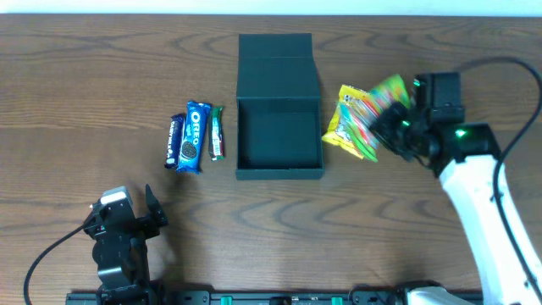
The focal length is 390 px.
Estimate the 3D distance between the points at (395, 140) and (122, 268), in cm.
48.3
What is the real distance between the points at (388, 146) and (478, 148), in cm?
20.7
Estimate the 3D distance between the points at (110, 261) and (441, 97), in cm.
53.7
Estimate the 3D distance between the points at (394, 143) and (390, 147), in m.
0.028
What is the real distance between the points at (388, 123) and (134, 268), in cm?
48.3
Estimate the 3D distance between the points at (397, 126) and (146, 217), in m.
0.469
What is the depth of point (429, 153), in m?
0.522
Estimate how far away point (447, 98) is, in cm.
55.6
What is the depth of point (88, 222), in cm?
69.0
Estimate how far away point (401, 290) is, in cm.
70.2
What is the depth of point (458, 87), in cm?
55.4
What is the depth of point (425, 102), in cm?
58.1
